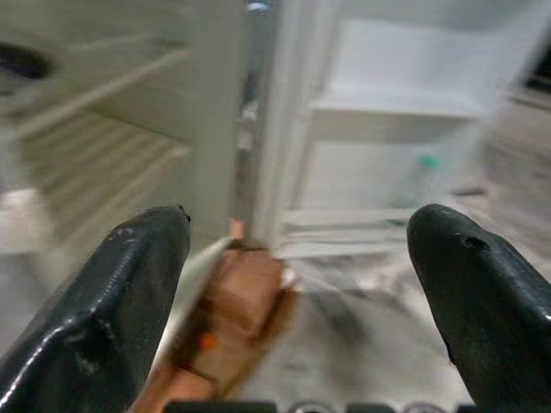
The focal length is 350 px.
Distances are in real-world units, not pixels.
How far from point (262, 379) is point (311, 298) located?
26.8 cm

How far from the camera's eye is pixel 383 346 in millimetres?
956

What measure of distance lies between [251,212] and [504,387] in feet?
2.341

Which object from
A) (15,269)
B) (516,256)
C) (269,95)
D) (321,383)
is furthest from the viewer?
(321,383)

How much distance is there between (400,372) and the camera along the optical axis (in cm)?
90.8

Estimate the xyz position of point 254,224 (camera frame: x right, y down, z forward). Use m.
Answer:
(-0.056, 0.039, 0.802)

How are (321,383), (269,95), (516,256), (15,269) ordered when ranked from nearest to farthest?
(516,256) → (15,269) → (269,95) → (321,383)

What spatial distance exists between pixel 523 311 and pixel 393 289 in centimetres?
112.8

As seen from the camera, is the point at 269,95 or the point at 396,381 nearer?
the point at 269,95

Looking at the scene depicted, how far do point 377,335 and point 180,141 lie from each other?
752 millimetres

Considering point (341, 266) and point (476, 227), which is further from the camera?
point (341, 266)

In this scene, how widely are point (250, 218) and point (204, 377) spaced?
38.8 cm

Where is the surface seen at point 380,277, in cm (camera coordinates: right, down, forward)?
(33.2, 23.0, 113.9)

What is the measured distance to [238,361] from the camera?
85.1 cm

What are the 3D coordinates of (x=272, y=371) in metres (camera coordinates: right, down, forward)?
(-0.016, 0.415, 0.877)

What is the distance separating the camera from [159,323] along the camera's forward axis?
81mm

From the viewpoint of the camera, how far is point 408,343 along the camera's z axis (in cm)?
97.5

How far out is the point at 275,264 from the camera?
874 mm

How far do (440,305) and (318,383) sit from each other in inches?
34.96

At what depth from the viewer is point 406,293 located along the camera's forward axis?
1.110 metres

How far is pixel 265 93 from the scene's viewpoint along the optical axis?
581 millimetres

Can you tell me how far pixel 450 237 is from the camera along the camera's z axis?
82 mm
